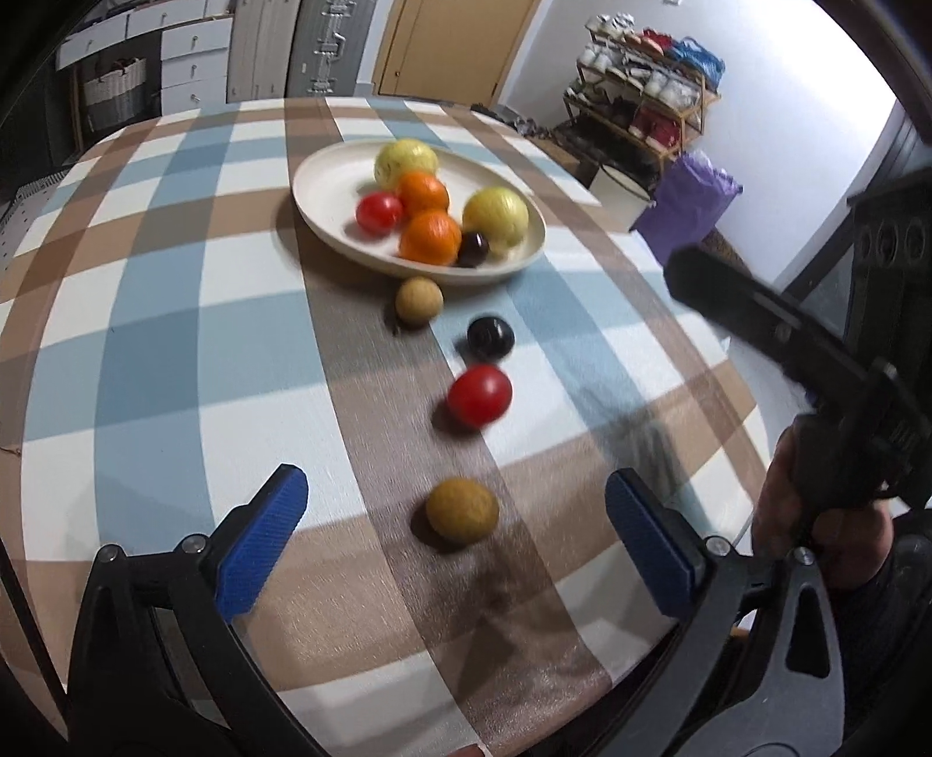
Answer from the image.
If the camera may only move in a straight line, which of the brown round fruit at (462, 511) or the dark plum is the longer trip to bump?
the dark plum

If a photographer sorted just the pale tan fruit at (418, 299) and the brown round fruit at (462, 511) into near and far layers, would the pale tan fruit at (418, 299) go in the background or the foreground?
the background

